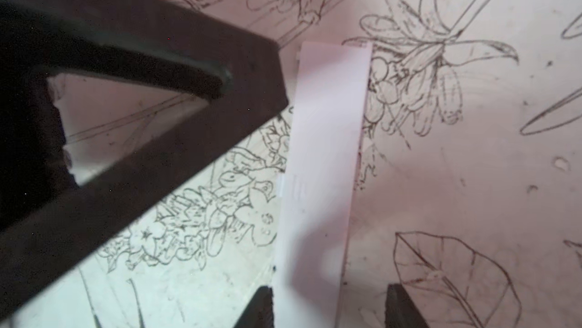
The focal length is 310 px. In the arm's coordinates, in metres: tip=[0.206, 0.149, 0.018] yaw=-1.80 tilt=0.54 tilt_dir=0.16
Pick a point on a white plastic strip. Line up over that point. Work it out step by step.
White plastic strip: pixel (334, 68)
Spot straight below the gripper: (338, 286)
Offset right in the picture ≈ -0.001 m
Offset up in the picture ≈ 0.071 m
Picture right, in the arm's axes = (cos(yaw), sin(yaw)) = (cos(-1.80), sin(-1.80)) = (-0.227, -0.974)
Picture up, in the arm's axes = (-sin(yaw), cos(yaw)) = (0.974, -0.227)
Move = offset right × picture right + offset up × picture up = -0.001 × (-0.227, -0.974) + 0.071 × (0.974, -0.227) = (0.069, -0.015) m
New position = tip + move = (0.206, 0.149) + (0.069, -0.015) = (0.275, 0.134) m
Distance to move = √(0.069² + (-0.015)²) = 0.071 m
Lined up to begin with (within 0.02 m)? 0.071 ≥ 0.02, so no
